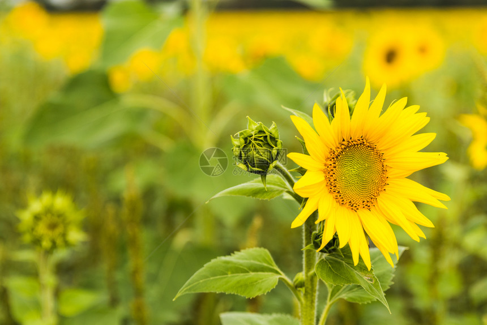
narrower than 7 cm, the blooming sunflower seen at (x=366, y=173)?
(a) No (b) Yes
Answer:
(a) No
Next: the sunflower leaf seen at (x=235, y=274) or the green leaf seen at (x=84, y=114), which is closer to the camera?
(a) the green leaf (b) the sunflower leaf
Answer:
(b) the sunflower leaf
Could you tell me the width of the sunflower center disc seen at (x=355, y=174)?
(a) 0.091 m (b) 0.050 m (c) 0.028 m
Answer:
(b) 0.050 m
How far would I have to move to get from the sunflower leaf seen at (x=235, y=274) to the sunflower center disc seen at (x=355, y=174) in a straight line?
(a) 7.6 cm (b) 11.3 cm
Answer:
(b) 11.3 cm
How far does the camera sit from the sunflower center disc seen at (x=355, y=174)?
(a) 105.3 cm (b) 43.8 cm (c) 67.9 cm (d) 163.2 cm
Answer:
(b) 43.8 cm
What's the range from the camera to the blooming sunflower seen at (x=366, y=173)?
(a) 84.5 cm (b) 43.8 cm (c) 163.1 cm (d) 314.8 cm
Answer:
(b) 43.8 cm
